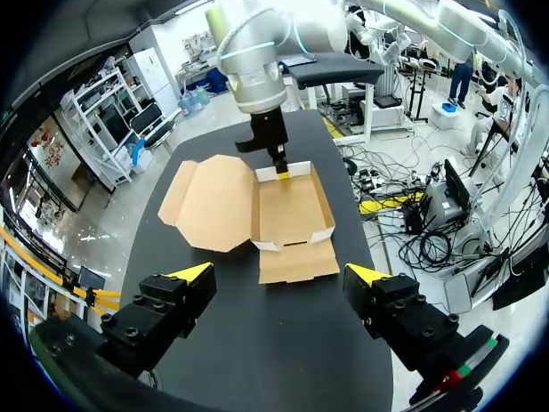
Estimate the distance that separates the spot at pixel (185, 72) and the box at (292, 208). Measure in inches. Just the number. 185.1
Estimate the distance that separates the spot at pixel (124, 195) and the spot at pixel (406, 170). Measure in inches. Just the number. 140.8
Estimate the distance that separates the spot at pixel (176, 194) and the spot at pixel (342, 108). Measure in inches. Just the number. 83.1
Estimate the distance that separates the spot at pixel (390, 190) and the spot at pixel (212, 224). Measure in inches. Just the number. 52.3
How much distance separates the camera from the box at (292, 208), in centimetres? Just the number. 42.6
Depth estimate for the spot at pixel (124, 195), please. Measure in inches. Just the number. 87.6
